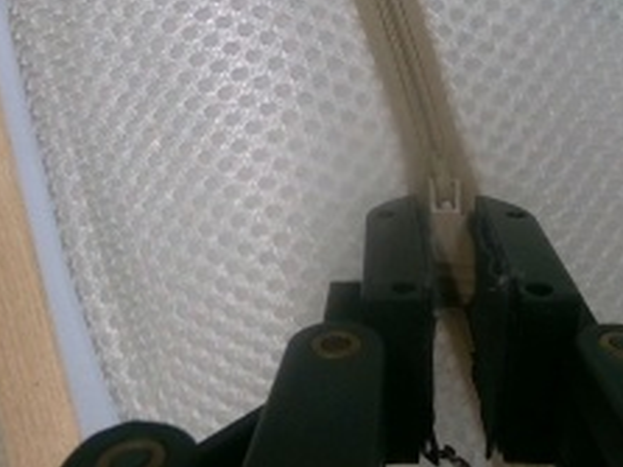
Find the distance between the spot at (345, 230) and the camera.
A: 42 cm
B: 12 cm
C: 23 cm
B
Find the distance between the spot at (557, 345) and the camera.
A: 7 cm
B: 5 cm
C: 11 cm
A
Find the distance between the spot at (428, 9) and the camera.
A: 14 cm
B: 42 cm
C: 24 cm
A
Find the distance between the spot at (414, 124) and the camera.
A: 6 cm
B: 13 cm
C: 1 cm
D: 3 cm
B
